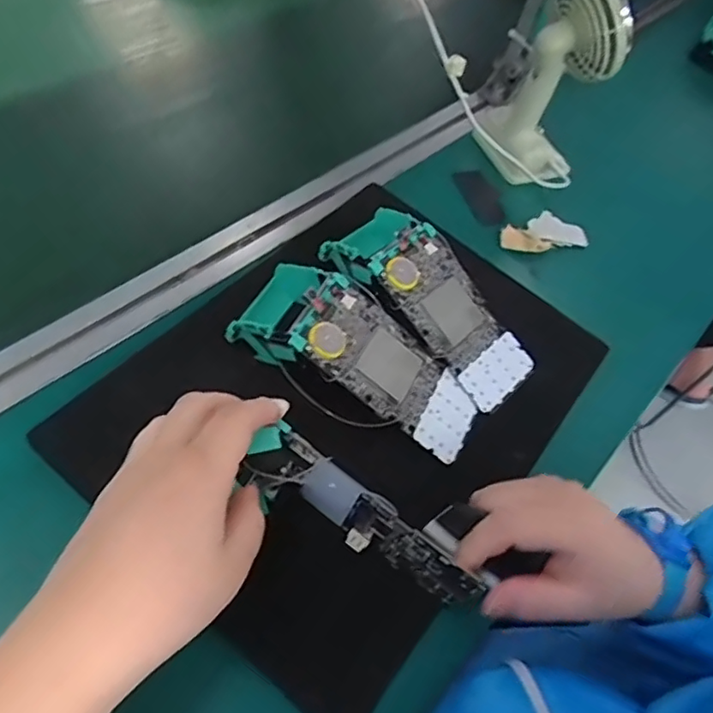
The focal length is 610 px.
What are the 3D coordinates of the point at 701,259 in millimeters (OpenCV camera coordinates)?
(570, -161, 1012)

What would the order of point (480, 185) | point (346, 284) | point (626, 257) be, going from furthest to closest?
point (626, 257) → point (480, 185) → point (346, 284)

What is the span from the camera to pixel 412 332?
0.429 meters

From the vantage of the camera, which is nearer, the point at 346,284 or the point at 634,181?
the point at 346,284

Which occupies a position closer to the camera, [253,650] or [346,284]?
[253,650]

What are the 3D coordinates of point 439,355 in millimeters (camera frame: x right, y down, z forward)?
(58, -1, 431)

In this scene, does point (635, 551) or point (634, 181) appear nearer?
point (635, 551)

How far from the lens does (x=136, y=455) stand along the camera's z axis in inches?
11.15

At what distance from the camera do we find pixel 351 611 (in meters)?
0.392

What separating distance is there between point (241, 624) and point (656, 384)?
1111mm

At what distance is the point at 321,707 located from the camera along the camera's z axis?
368 millimetres

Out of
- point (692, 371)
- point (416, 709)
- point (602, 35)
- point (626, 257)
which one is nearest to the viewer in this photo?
point (416, 709)

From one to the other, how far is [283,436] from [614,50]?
1.329 feet

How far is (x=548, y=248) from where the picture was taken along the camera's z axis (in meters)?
0.547

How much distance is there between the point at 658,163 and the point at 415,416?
62.5 centimetres

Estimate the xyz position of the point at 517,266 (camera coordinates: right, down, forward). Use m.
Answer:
(0.137, -0.076, 0.522)

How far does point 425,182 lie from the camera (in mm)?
530

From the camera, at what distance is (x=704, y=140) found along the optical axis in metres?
0.758

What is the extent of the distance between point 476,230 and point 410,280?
0.129m

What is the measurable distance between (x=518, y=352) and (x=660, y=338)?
857 mm

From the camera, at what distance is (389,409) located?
397 mm

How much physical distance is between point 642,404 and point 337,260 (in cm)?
105.1

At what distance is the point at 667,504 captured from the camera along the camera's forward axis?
50.20 inches
